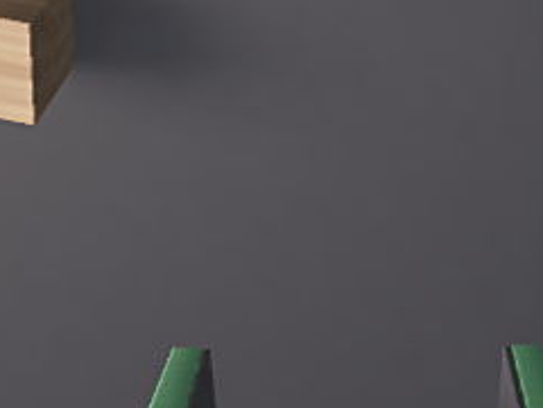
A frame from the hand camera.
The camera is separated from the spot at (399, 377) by 35.2 cm.
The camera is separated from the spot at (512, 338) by 32.8 cm.
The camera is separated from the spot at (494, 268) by 30.5 cm.
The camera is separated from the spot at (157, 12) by 25.8 cm.
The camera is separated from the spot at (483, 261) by 30.4 cm.
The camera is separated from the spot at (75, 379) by 38.0 cm.
